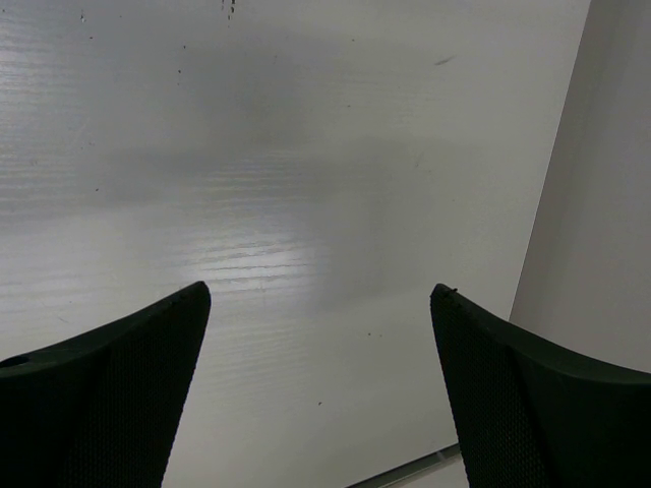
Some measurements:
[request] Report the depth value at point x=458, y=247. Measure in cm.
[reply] 28 centimetres
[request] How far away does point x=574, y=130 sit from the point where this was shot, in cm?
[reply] 29 centimetres
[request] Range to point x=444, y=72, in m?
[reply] 0.23 metres
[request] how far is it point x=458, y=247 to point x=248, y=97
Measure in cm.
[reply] 17 centimetres
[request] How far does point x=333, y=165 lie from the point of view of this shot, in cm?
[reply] 22 centimetres
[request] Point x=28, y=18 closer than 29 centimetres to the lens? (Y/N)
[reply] Y
